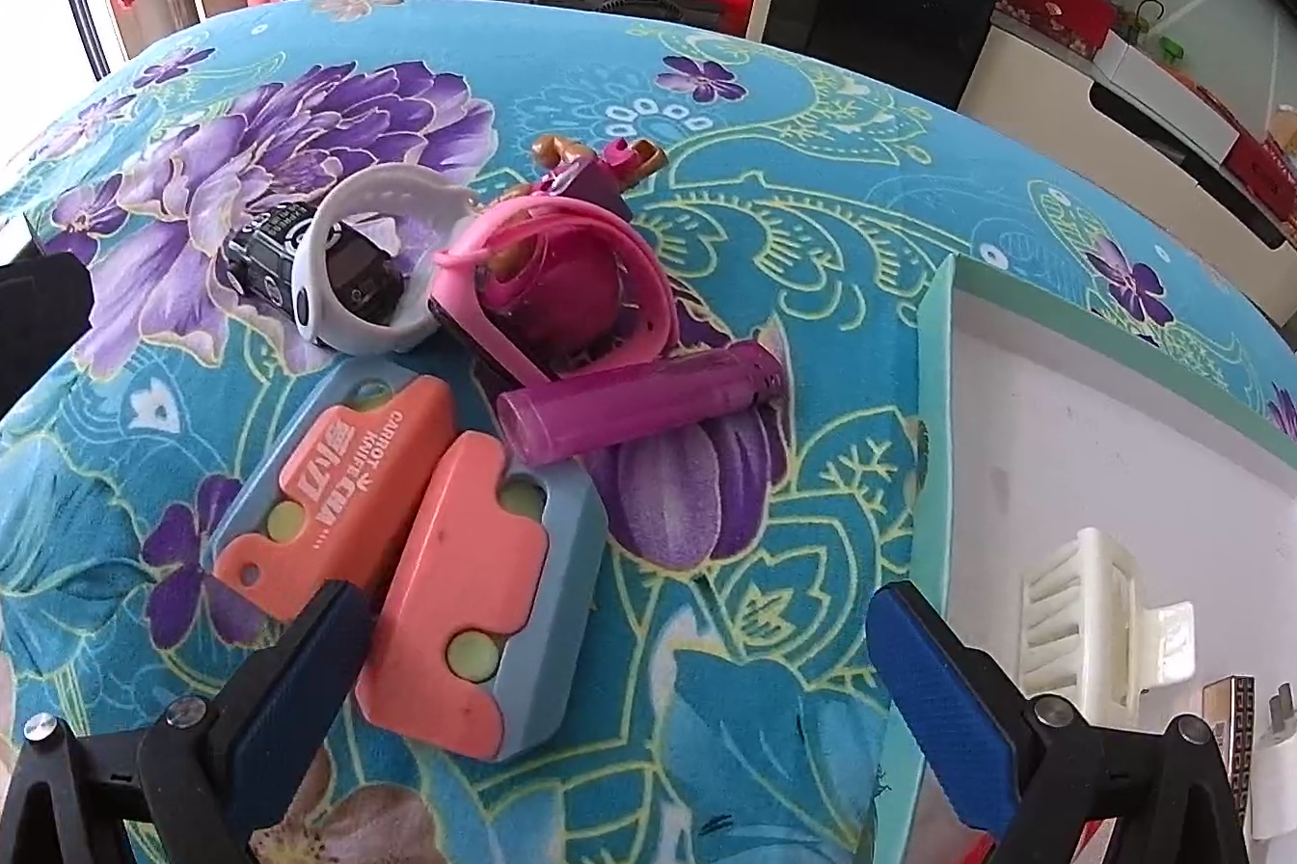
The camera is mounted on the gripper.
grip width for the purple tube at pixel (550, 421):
0.018 m
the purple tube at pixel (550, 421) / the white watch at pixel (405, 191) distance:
0.081 m
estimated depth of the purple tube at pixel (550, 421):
0.131 m
